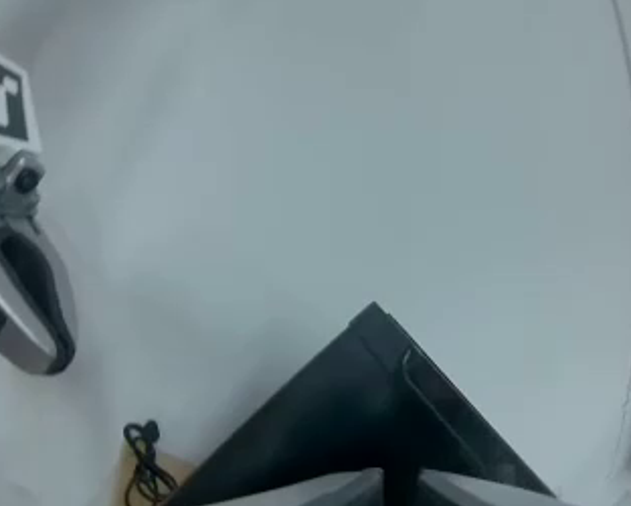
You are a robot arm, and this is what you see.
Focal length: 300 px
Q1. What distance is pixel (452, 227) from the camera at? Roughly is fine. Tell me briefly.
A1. About 57 cm from the camera.

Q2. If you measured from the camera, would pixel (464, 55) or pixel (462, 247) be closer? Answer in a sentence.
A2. Pretty sure it's pixel (464, 55).

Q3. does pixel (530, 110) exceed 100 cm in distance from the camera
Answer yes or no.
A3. No.

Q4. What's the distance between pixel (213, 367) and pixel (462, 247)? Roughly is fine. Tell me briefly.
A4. roughly 54 cm

